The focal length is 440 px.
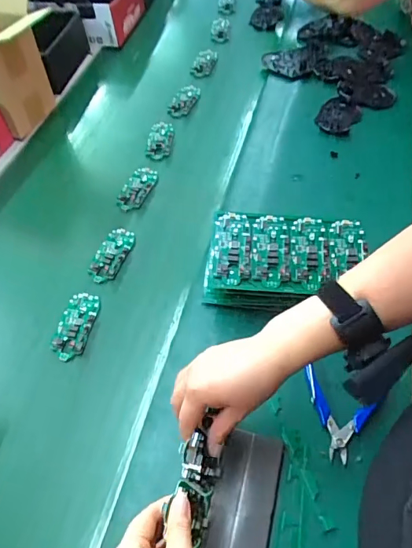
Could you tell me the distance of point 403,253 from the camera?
0.35 m

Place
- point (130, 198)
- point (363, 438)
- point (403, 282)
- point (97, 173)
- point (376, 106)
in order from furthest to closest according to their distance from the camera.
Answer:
point (376, 106) > point (97, 173) > point (130, 198) > point (363, 438) > point (403, 282)

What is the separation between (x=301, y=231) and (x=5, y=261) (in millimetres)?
429

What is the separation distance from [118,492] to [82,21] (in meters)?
0.84

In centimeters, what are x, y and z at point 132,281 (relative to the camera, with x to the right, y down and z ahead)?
(-10.6, 1.1, 63.2)

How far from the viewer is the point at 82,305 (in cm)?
60.1

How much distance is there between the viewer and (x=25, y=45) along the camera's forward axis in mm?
713

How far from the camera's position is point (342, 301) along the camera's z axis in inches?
14.45

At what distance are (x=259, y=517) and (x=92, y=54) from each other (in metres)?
0.91

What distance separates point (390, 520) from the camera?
33.3cm

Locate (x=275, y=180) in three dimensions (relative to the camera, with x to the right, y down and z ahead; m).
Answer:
(0.117, -0.158, 0.736)

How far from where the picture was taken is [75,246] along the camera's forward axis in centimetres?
66.3

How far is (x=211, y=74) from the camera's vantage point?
89.2 centimetres

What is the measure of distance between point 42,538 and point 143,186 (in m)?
0.50

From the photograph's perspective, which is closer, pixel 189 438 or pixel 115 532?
pixel 189 438

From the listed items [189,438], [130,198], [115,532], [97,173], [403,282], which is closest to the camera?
[403,282]

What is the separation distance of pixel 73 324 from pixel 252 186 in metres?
0.36

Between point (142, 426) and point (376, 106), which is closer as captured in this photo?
point (142, 426)

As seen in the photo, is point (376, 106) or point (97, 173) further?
point (376, 106)

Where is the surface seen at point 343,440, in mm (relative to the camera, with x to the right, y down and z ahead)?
(154, 186, 489)

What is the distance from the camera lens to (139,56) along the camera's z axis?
999 mm

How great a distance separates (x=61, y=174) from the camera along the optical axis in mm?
774

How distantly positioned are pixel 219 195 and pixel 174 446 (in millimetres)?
419
